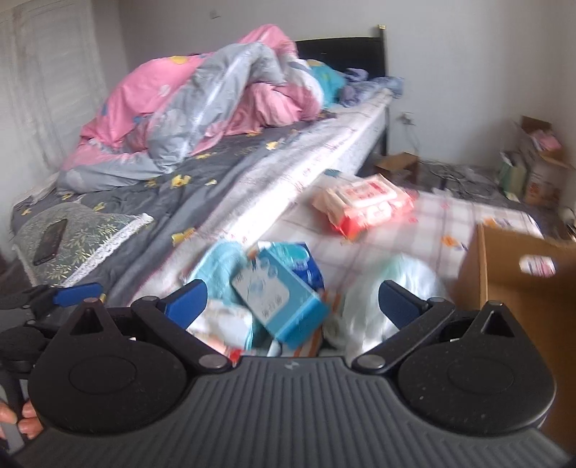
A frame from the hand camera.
### Determine whether point 338,51 is located at a distance greater than 4 metres from the camera. Return a boolean.
false

### Point 342,19 or point 108,277, farther from camera?
Point 342,19 is the farther one.

### What's the as-the-crow-flies distance from point 441,79 to point 393,302 (metres)?
The distance is about 1.91 metres.

### From point 108,277, how far is point 338,51 (metres)?
Roughly 1.87 metres.

### How far into the scene is point 210,358, counting from the camera (metres)?
It's roughly 0.06 metres from the lens.

### Is point 183,23 farther from the camera than point 441,79, or is it the other way around?
Point 183,23 is more distant.

### Tell me if point 393,302 is beyond 0.2 metres from the camera. Return a boolean.
false

